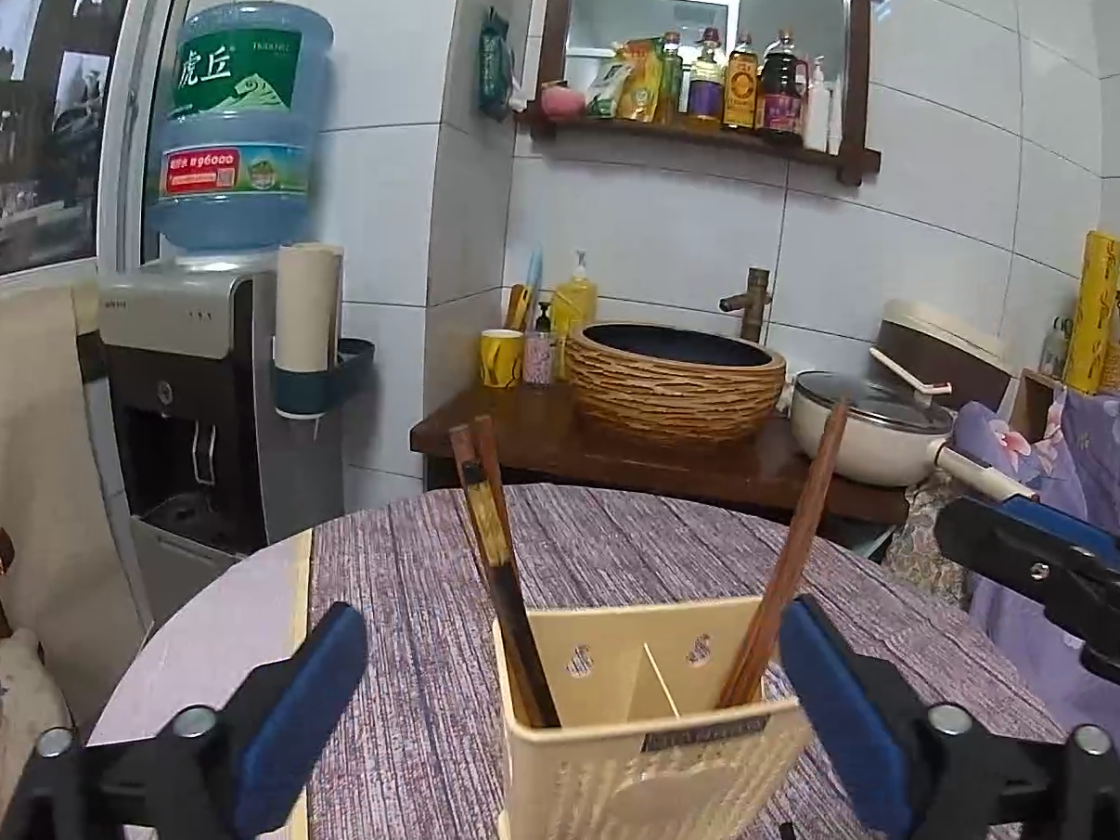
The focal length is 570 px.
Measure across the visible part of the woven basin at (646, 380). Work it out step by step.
Physical size ≈ 33.8 cm
Edge pixels: (568, 367), (775, 402)
Size in pixels = √((775 − 568)² + (402 − 367)²) = 210 px
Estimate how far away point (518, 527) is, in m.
0.605
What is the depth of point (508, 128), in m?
1.046
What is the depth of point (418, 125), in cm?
76.0
